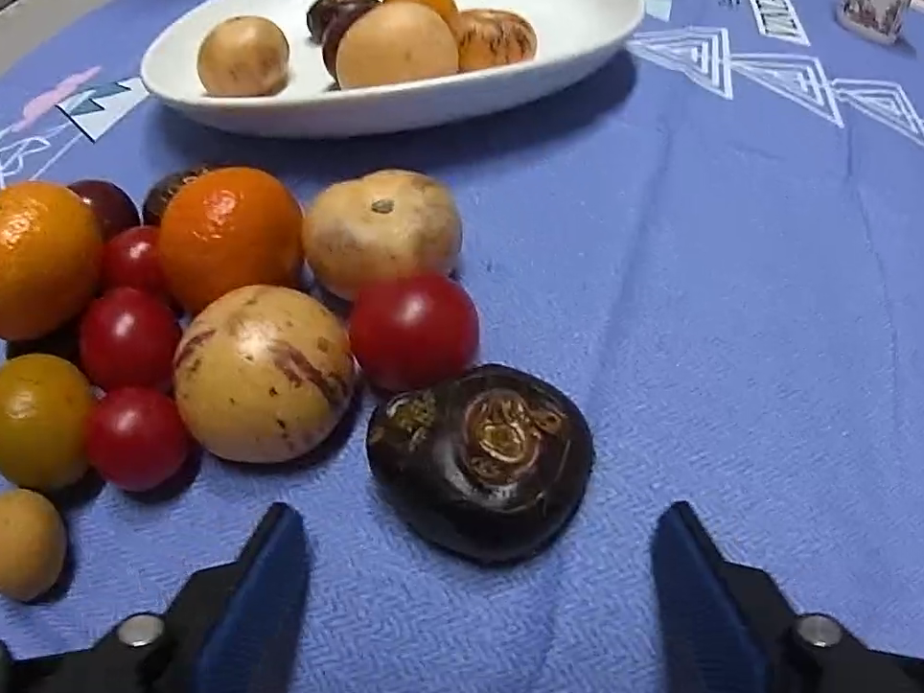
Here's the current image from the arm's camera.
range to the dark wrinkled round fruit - 115 mm
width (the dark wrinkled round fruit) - 44 mm
